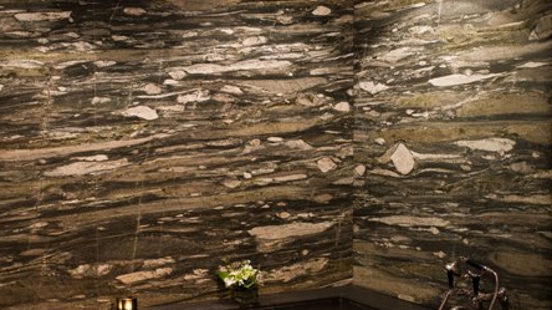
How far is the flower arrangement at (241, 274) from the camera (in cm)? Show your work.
Edge pixels: (216, 275), (260, 275)
Real span ≈ 25.9 cm
Apparent span = 260 − 216 = 44 px
Focal length ≈ 920 px
Depth = focal length × real span / apparent span = 920 × 25.9 / 44 = 541.5 cm
